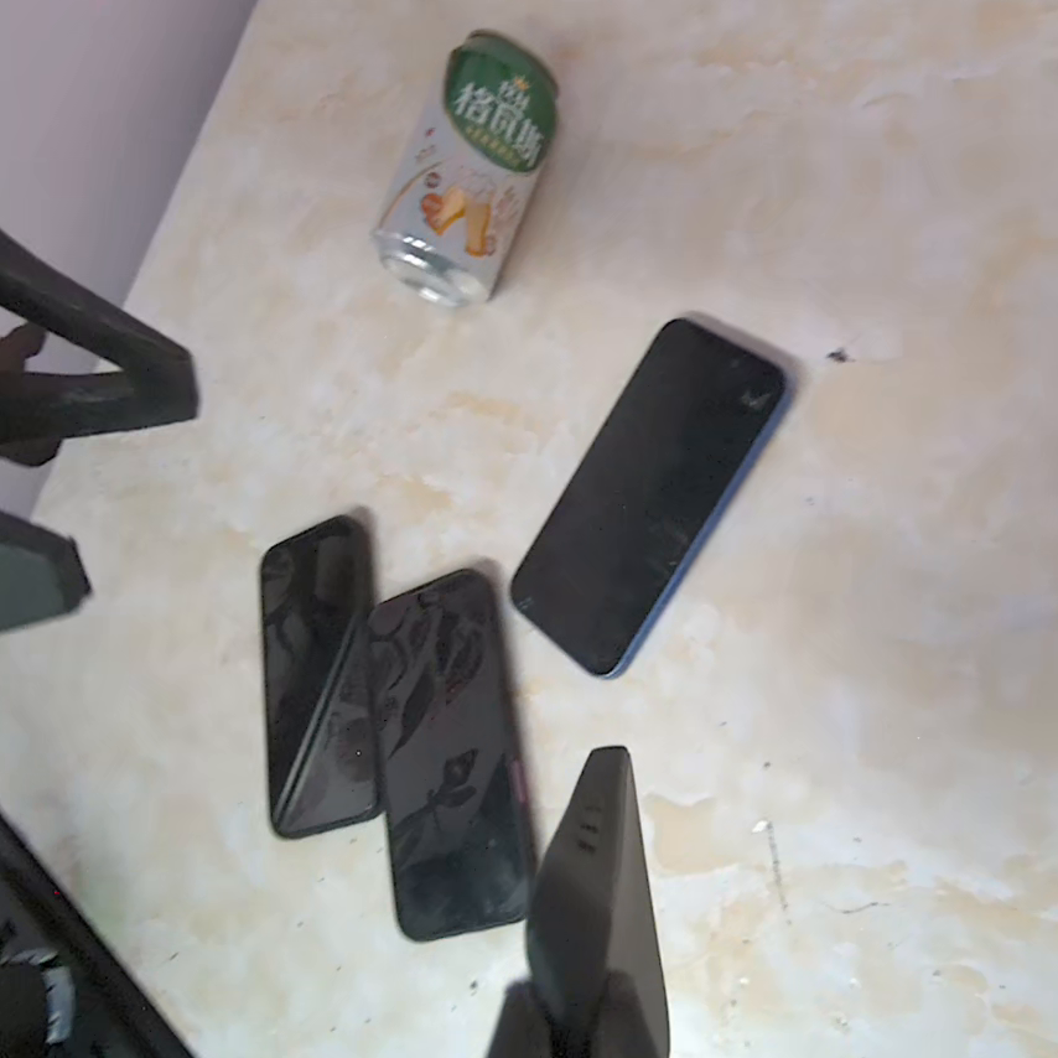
Planning a pinch grasp: is the can at (x=463, y=171) narrower than the 0.03 m finger gap? no
What's the distance to the can at (x=463, y=171) from the camera position? A rough figure will do. Tell me briefly. 0.40 m, roughly.
